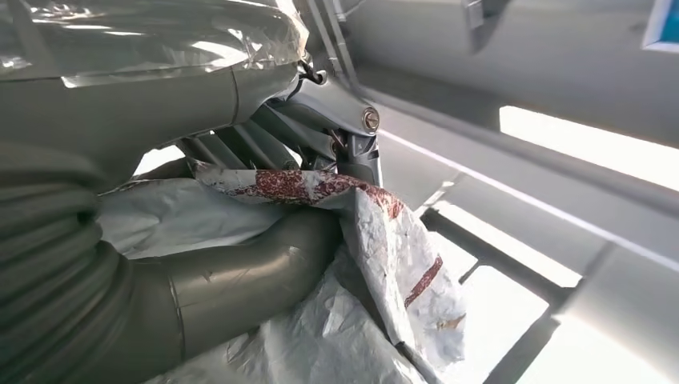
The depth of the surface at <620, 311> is 2.10 m.
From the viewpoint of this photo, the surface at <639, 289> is 2.13 m away.
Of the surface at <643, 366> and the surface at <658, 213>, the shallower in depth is the surface at <643, 366>.
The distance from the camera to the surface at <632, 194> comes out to 2.33 m.
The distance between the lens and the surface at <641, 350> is 1.95 m.
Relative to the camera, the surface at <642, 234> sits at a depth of 2.17 m.
